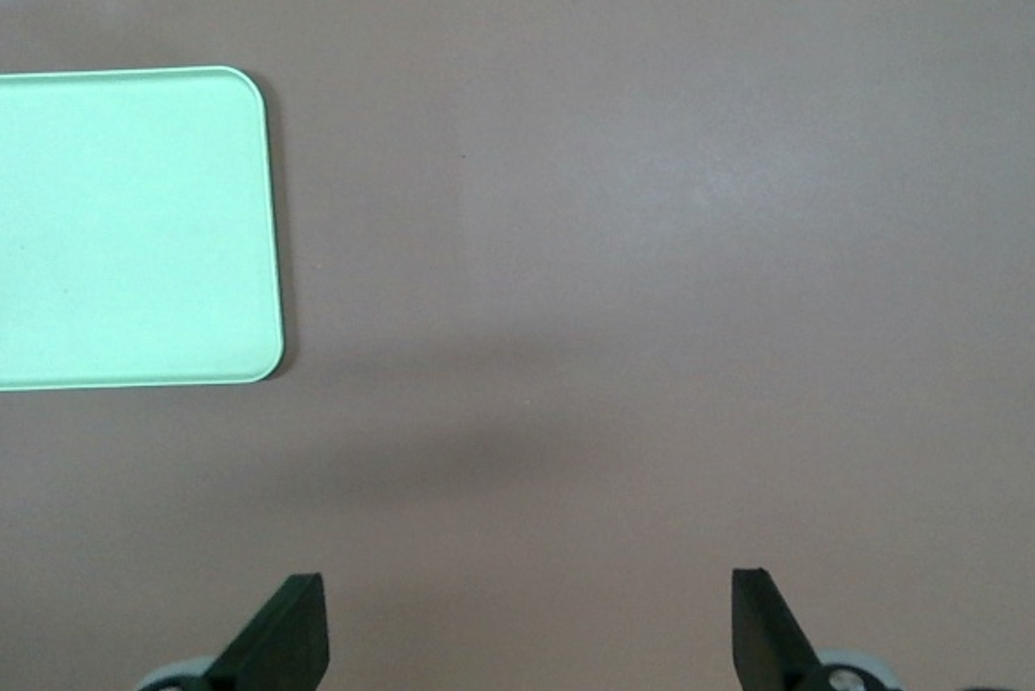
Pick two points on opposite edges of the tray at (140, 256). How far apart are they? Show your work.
True size ≈ 26.6 cm
Opposite edges: (133, 72), (142, 384)
Apparent size = √((142 − 133)² + (384 − 72)²) = 312 px
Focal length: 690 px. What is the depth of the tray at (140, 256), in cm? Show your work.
Depth = focal length × true size / apparent size = 690 × 26.6 / 312 = 58.8 cm
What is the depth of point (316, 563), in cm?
61.9
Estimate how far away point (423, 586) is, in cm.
61.9
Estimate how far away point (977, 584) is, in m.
0.61
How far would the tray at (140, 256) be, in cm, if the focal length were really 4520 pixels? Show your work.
Depth = focal length × true size / apparent size = 4520 × 26.6 / 312 = 385.4 cm
